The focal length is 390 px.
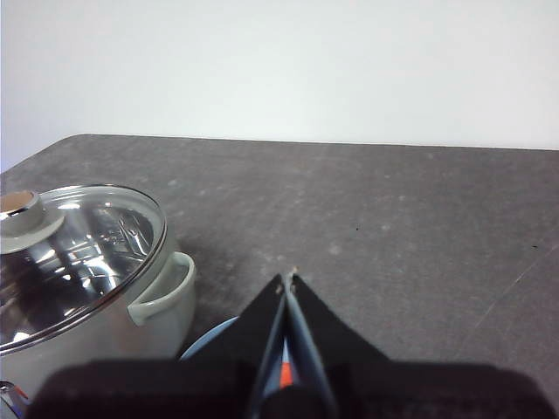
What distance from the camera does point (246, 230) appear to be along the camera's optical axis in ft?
1.925

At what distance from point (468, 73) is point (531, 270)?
0.358m

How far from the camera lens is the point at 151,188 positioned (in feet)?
2.369

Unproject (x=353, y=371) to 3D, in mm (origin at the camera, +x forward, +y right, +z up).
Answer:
(57, 10, -24)

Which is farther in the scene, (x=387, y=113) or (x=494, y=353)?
(x=387, y=113)

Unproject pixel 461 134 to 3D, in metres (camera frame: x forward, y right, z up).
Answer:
(0.720, 0.319, 0.134)

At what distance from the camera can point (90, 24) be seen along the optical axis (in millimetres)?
822

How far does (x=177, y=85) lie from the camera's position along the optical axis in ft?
2.764

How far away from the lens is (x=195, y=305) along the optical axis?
17.01 inches

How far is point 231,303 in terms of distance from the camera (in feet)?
1.541

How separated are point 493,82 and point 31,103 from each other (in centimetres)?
103.1

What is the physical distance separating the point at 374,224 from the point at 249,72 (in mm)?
415

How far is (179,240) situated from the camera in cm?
58.3

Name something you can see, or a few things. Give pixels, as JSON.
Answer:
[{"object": "pumpkin", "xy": [284, 375]}, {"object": "plate", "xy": [206, 338]}]

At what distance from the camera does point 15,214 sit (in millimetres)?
341

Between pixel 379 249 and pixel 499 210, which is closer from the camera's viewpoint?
pixel 379 249

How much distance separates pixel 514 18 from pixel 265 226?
0.490 m

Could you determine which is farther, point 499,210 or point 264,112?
point 264,112
